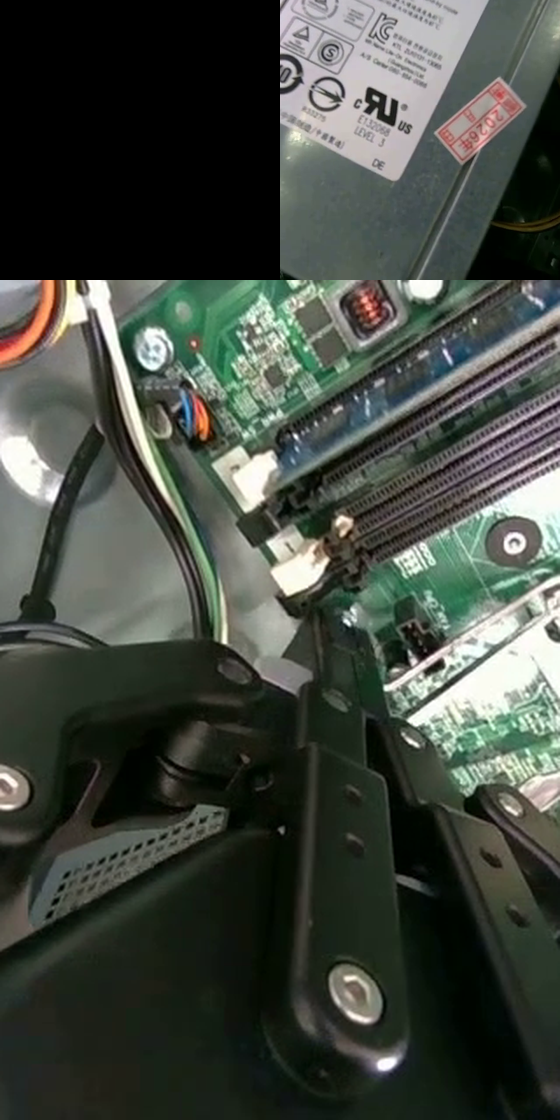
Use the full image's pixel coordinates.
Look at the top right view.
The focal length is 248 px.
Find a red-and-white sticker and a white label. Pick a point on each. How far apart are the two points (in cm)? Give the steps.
Red-and-white sticker: pixel (480, 120), depth ≈ 4.1 cm
White label: pixel (363, 61), depth ≈ 4.2 cm
Gap in the image plane ≈ 2.2 cm
Depth gap = 4.2 - 4.1 = 0.1 cm
Distance = sqrt(gap in the image plane^2 + depth gap^2) = sqrt(2.2^2 + 0.1^2) = 2.2 cm
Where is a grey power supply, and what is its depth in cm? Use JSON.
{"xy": [325, 211], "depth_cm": 3.8}
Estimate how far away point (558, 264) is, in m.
0.182
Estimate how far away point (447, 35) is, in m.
0.043
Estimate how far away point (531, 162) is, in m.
0.197
